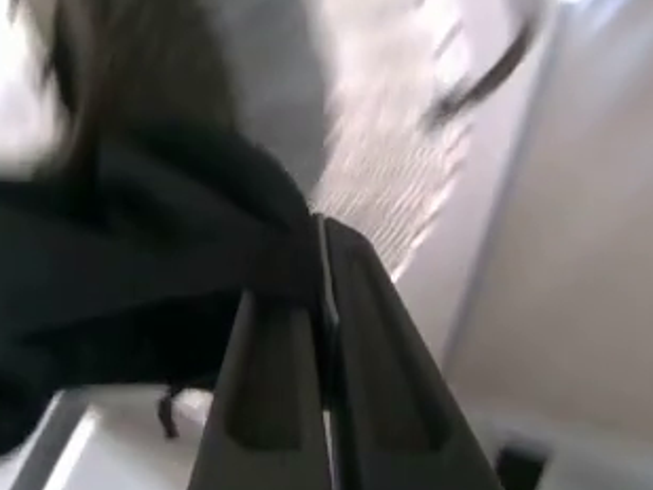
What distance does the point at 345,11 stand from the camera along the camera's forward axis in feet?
1.833

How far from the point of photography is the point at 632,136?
111.5cm

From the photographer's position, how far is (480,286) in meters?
1.184

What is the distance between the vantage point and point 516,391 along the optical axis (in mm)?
1068

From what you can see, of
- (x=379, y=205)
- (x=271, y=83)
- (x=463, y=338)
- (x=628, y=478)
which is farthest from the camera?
(x=463, y=338)

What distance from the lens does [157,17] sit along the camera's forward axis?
710 mm

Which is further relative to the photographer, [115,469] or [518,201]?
[518,201]

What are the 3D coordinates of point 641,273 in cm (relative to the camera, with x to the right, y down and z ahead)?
(44.3, 4.1, 102.2)

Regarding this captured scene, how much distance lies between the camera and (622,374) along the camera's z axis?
98.1 centimetres

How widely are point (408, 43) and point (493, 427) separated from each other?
2.370 feet

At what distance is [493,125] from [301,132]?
2.129ft

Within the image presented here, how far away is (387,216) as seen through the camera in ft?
1.721

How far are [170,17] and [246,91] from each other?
0.115 meters

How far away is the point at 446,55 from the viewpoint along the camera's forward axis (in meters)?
0.498

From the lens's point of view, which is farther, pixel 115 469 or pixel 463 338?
pixel 463 338

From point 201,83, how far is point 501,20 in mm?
665

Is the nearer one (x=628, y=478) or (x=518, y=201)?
(x=628, y=478)

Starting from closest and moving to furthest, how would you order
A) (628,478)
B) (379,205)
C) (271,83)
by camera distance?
1. (379,205)
2. (271,83)
3. (628,478)

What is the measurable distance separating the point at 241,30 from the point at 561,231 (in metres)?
0.674

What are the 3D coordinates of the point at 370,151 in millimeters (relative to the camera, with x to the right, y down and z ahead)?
(34, -77, 567)

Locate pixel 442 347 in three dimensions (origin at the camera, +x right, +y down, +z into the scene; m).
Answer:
(0.190, 0.172, 1.175)

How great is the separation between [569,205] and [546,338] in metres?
0.222

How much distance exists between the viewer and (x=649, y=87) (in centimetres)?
113.1
